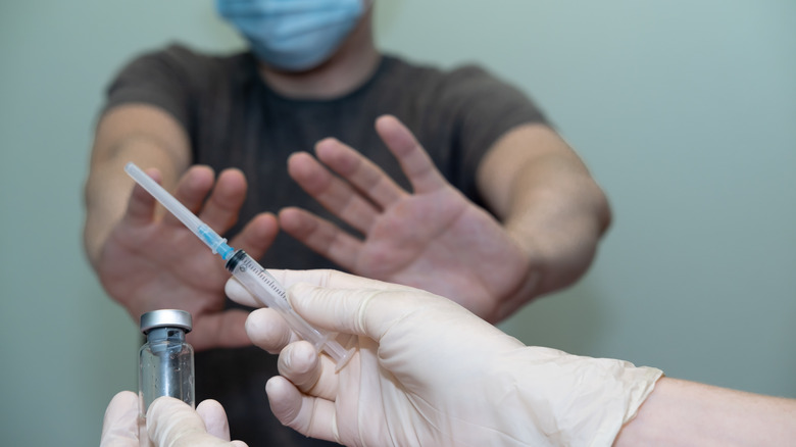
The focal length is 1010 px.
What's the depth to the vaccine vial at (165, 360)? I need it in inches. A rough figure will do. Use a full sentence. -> From the viewpoint of this photo, the vaccine vial at (165, 360) is 15 inches away.
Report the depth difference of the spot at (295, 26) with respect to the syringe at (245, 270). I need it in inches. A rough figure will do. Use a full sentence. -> From the camera, the spot at (295, 26) is more distant than the syringe at (245, 270) by 7 inches.
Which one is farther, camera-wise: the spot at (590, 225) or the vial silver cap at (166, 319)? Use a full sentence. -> From the camera's viewpoint, the farther of the spot at (590, 225) and the vial silver cap at (166, 319) is the spot at (590, 225).
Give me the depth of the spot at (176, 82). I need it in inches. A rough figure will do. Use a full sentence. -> The distance from the camera to the spot at (176, 82) is 24 inches.
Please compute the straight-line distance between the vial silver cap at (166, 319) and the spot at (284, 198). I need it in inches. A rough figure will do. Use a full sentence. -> The segment joining the vial silver cap at (166, 319) and the spot at (284, 198) has a length of 10 inches.
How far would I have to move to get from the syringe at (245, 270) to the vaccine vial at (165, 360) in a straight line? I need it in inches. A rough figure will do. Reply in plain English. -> Straight-line distance, the syringe at (245, 270) to the vaccine vial at (165, 360): 2 inches.
